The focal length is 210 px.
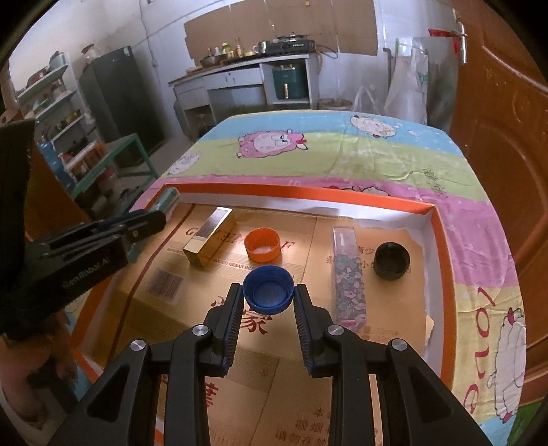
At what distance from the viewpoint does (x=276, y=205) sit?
8.16 inches

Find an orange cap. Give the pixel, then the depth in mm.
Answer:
[263,244], 182 mm

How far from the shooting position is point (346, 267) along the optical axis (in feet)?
0.45

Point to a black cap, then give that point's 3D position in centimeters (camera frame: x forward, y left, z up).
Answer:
(391, 259), at (14.3, -9.3, -1.9)

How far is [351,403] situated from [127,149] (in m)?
2.69

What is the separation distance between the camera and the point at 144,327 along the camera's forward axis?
14.8 cm

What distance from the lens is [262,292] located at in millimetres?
122

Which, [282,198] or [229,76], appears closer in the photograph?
[282,198]

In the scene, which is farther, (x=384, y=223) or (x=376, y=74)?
(x=376, y=74)

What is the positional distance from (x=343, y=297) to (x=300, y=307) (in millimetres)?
44

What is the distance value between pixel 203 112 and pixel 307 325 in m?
2.03

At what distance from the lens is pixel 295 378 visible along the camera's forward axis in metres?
0.11

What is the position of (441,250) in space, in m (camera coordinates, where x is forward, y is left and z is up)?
(0.125, -0.133, -0.012)

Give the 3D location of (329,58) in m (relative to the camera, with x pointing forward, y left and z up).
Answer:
(1.221, -0.476, 1.427)

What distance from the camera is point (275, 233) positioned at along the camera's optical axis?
0.583 ft

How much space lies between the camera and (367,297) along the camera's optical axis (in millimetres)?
139

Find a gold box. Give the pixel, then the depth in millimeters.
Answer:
(209, 236), 180 millimeters

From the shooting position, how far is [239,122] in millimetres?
425

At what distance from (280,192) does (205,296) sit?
11.4 cm

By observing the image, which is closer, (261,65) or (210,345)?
(210,345)

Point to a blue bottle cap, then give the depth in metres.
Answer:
(268, 290), 0.122 metres

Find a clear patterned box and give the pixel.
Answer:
[347, 275]
